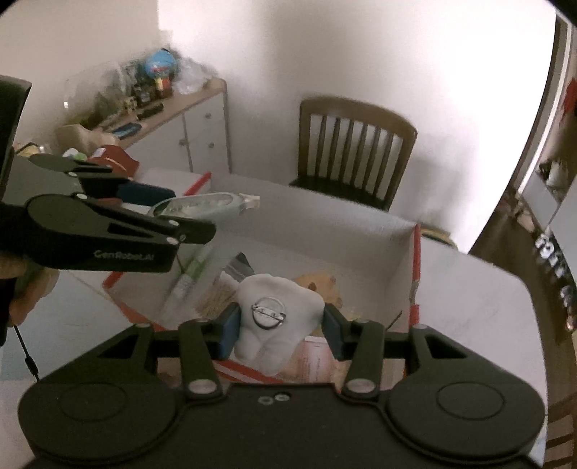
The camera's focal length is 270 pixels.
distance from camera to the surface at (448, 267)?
Roughly 38.0 centimeters.
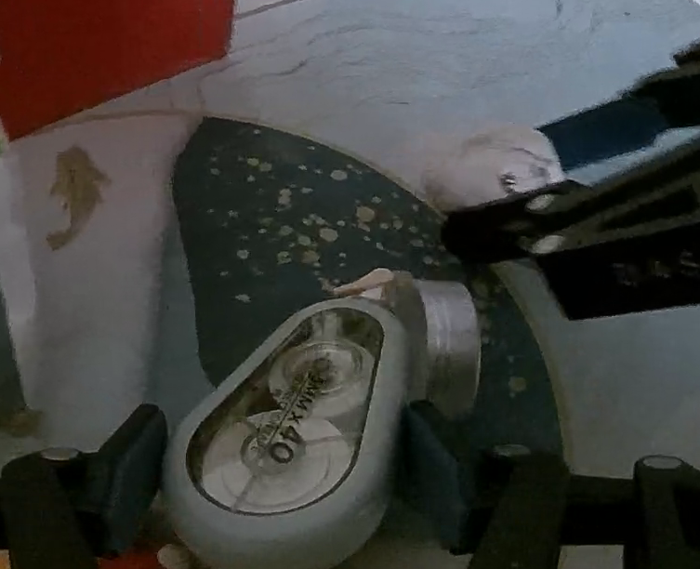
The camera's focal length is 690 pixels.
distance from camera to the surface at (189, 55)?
Roughly 26.8 centimeters.
